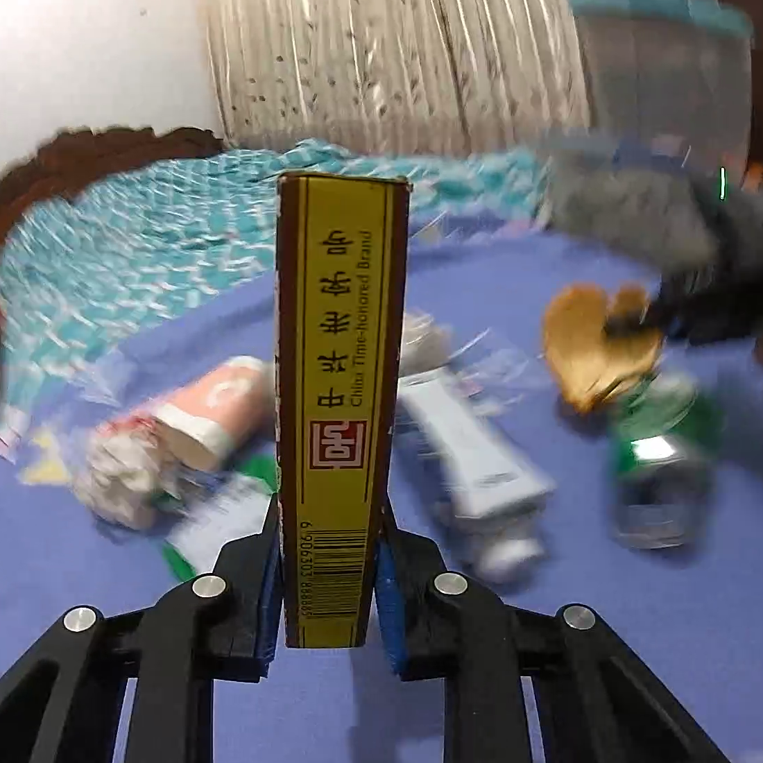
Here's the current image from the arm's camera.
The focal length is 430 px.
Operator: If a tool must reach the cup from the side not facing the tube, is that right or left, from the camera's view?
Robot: Left.
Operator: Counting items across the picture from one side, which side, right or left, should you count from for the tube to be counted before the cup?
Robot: Right.
